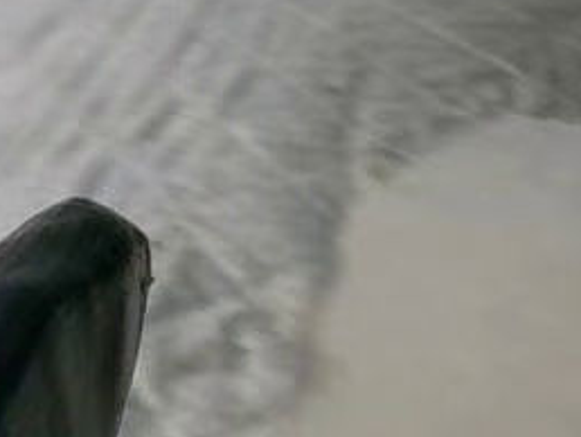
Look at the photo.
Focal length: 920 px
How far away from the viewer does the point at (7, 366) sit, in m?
0.069 meters
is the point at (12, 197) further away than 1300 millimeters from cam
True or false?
false
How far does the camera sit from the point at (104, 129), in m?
0.729 meters
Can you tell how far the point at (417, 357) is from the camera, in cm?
34.6 centimeters
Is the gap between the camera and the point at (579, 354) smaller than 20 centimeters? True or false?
false
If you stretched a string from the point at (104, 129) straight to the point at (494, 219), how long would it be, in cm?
41.2 centimeters
